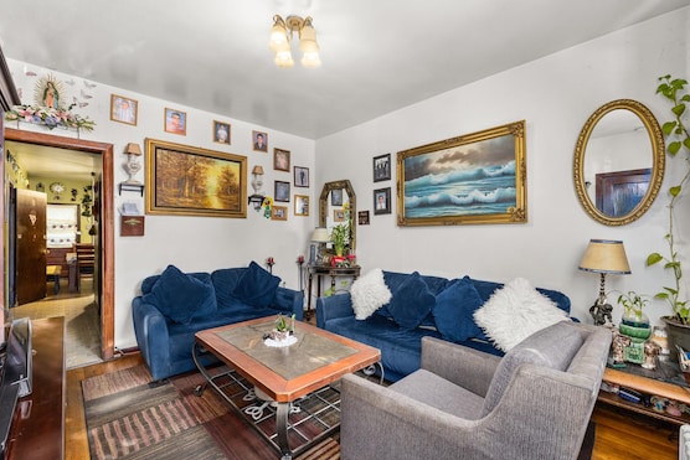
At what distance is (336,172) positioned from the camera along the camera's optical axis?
4.47m

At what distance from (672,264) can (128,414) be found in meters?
3.73

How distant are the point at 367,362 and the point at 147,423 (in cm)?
149

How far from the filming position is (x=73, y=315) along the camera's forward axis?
15.4 ft

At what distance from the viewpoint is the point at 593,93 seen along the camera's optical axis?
7.59 ft

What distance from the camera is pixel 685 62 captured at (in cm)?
195

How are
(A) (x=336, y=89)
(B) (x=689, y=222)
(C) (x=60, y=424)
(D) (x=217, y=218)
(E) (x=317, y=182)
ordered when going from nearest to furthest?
1. (C) (x=60, y=424)
2. (B) (x=689, y=222)
3. (A) (x=336, y=89)
4. (D) (x=217, y=218)
5. (E) (x=317, y=182)

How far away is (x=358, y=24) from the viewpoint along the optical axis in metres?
2.18

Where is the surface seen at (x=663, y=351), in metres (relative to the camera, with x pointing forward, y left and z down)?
(1.84, -1.96, 0.75)

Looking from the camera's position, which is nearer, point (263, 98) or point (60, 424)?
point (60, 424)

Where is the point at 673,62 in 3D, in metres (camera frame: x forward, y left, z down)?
(2.00, -2.16, -1.10)

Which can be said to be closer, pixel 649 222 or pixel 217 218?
pixel 649 222

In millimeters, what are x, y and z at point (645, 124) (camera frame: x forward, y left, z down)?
(2090, -2075, -724)

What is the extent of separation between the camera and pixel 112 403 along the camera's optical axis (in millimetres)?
2297

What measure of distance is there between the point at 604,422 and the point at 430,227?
205 centimetres

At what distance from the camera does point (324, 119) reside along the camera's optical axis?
4014mm

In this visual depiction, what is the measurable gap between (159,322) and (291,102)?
2524 millimetres

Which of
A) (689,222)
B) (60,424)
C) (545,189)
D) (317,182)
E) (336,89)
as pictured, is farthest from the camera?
(317,182)

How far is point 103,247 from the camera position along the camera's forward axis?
3156mm

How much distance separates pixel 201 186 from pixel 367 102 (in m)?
2.17

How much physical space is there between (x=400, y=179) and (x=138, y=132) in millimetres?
2861

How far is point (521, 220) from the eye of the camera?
2.65 m

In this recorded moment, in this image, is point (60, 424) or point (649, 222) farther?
point (649, 222)
